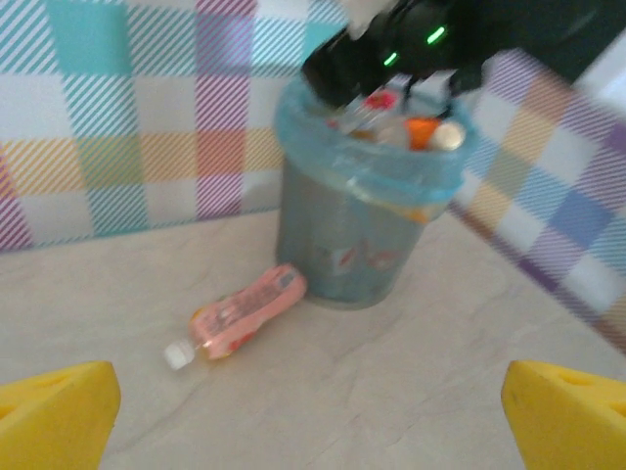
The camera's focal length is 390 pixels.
[request] What's the distance to the spot at pixel (x=610, y=61) from the camera position?
[reply] Depth: 22.8 centimetres.
[request] How much farther off is the spot at pixel (x=543, y=148) than the orange cap at (x=421, y=130)?
[reply] About 28.5 centimetres further away.
[request] Which one is less deep in the scene, the spot at pixel (x=434, y=454) or the spot at pixel (x=496, y=314)?
[reply] Should be the spot at pixel (x=434, y=454).
[request] depth of the spot at pixel (x=394, y=43)
[reply] 31.9 centimetres from the camera.
[request] Please determine whether the spot at pixel (x=501, y=234) is closer to the camera than the spot at pixel (x=68, y=61). True or false?
[reply] false
[request] Please determine how far apart the orange cap at (x=421, y=130) and the spot at pixel (x=610, y=61) are.
[reply] Just about 24.8 centimetres.
[request] Q: distance between the spot at pixel (x=68, y=61) and the spot at pixel (x=394, y=43)?
[reply] 42.0 centimetres or so.
